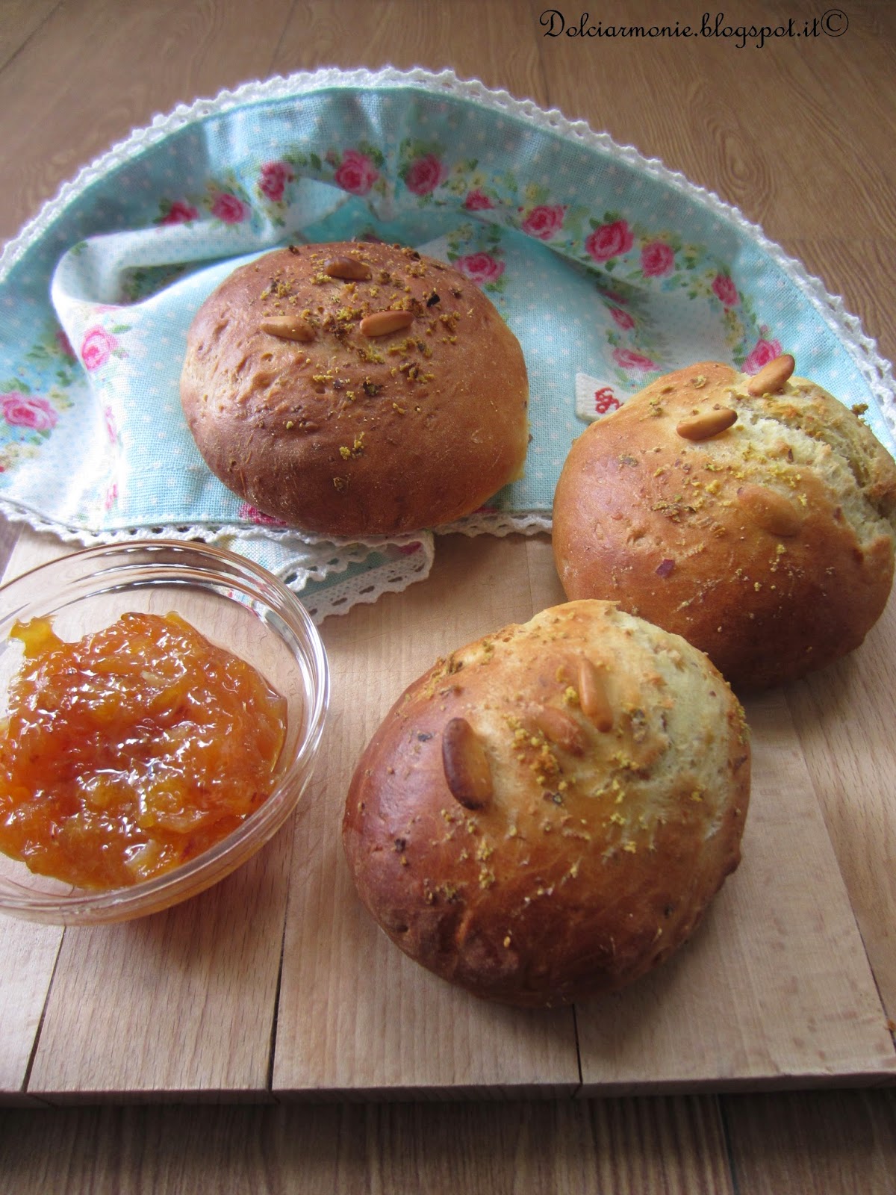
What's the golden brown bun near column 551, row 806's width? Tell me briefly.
Roughly 79 millimeters.
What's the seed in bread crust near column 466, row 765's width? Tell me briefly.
Roughly 8 millimeters.
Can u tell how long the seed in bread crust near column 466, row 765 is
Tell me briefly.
17 millimeters, roughly.
